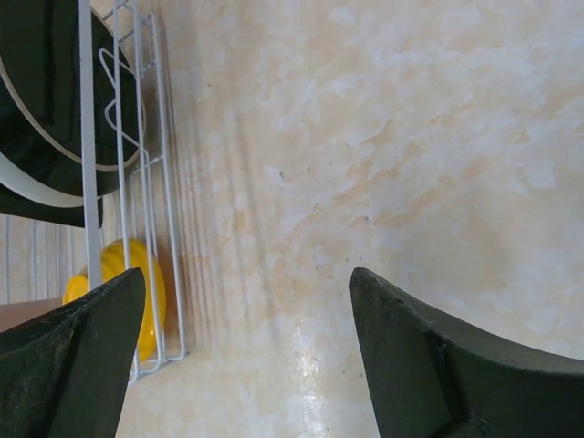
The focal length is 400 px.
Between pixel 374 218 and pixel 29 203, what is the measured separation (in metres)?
0.28

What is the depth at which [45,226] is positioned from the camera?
0.54 metres

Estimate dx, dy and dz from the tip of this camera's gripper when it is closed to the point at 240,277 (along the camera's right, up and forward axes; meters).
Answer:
(-0.029, -0.030, 0.192)

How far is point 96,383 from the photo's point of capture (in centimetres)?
9.8

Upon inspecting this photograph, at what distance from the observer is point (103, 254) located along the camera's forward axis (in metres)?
0.36

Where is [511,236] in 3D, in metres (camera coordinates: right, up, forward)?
(0.127, -0.010, 0.239)

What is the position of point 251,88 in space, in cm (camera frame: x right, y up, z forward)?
(-3.8, 12.0, 36.0)

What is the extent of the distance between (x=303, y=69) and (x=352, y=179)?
10.7cm

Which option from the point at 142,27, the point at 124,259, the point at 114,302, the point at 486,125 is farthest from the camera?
the point at 142,27

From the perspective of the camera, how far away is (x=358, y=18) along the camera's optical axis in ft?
1.02

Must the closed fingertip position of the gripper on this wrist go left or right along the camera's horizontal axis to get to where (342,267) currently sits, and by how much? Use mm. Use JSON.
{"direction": "right", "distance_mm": 53}

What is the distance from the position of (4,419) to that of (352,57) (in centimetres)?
30.8

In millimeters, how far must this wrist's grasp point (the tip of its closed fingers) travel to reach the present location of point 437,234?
158

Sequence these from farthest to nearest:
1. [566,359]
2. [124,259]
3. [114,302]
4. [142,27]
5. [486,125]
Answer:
[142,27]
[124,259]
[486,125]
[114,302]
[566,359]

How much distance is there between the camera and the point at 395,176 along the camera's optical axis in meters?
0.28

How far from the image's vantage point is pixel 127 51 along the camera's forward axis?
476 mm

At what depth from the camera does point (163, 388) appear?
1.231ft

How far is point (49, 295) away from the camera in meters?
0.51

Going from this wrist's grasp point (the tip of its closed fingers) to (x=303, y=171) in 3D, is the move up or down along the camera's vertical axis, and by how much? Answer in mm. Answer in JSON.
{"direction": "up", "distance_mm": 60}

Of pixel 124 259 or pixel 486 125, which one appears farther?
pixel 124 259

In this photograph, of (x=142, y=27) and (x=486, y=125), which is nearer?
(x=486, y=125)

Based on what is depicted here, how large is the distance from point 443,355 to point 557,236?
0.19 meters

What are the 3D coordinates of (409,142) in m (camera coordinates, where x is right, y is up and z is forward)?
(0.079, 0.052, 0.277)

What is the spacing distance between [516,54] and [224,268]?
265 mm

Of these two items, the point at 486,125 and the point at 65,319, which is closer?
the point at 65,319

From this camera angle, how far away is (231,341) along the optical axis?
1.108ft

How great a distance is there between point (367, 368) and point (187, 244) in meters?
0.28
